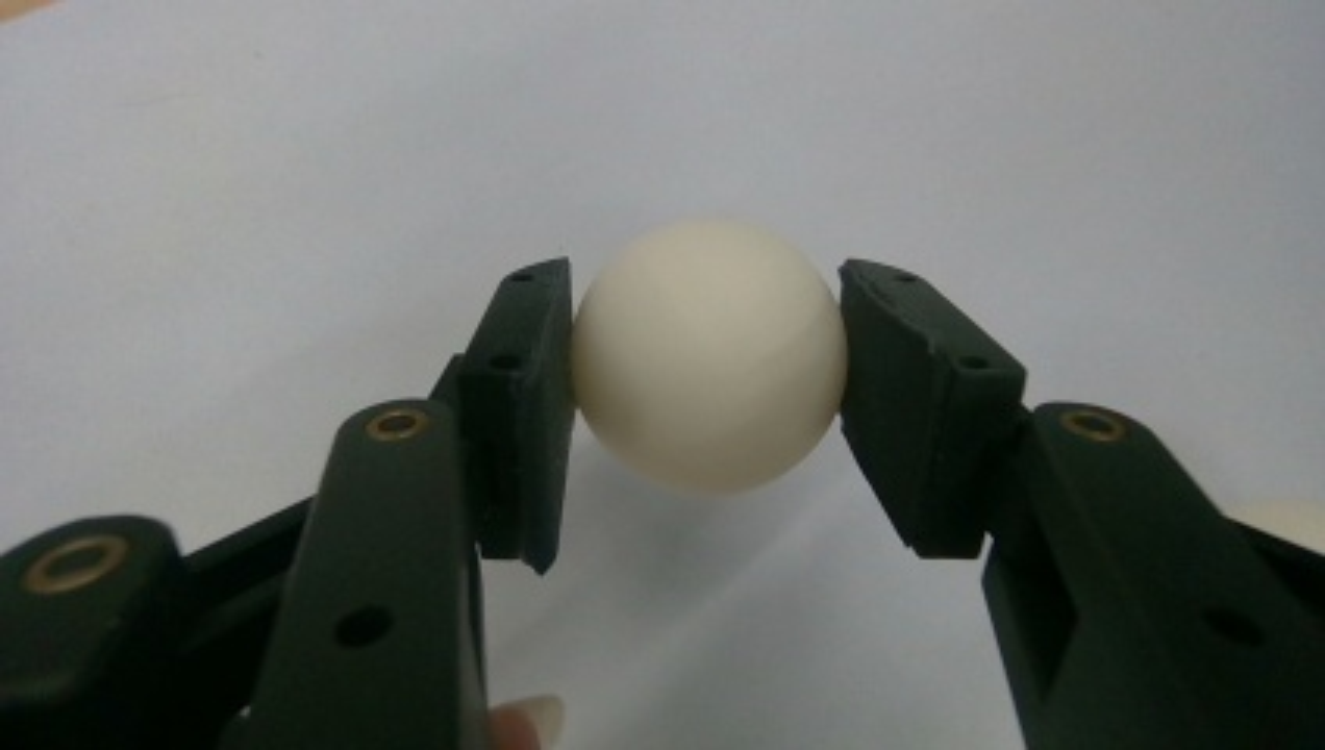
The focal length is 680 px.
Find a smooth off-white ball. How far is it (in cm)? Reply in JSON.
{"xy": [689, 414], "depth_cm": 9.8}
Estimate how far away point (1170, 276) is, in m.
0.176
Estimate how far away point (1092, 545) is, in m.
0.062
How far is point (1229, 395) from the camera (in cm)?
16.7
